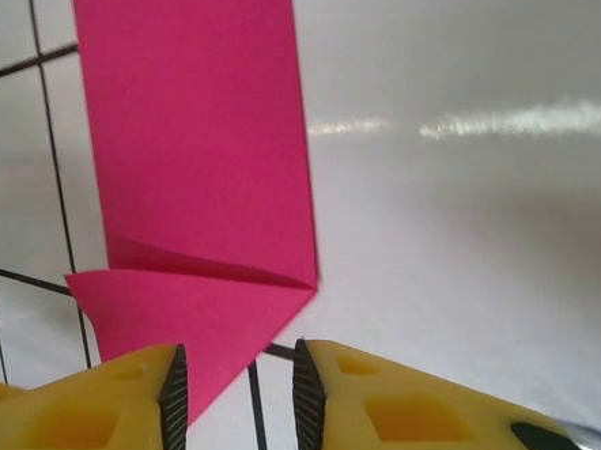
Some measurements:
Question: How far is the paper near (x=185, y=26) in front of your fingers, counting only the direction they point in m?
Answer: 0.092 m

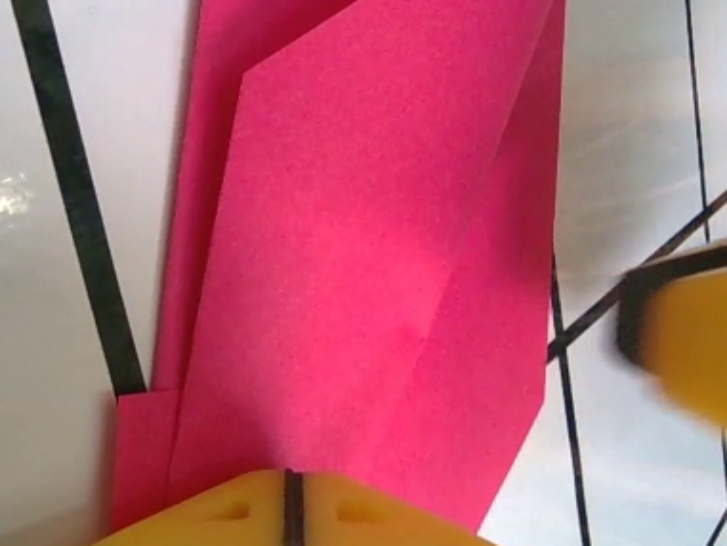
Question: How far is the pink paper sheet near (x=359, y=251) in front of your fingers, counting only the direction they point in m?
Answer: 0.023 m

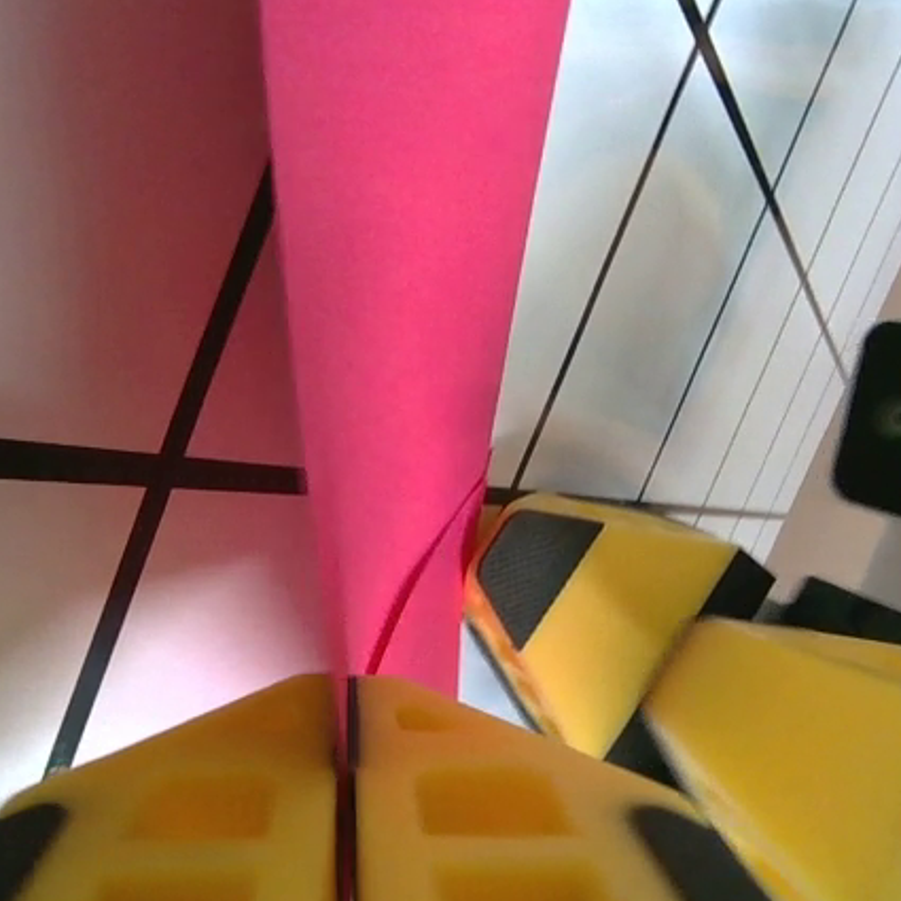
Question: How far is the pink paper sheet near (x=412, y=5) in front of your fingers, counting only the direction they point in m?
Answer: 0.033 m

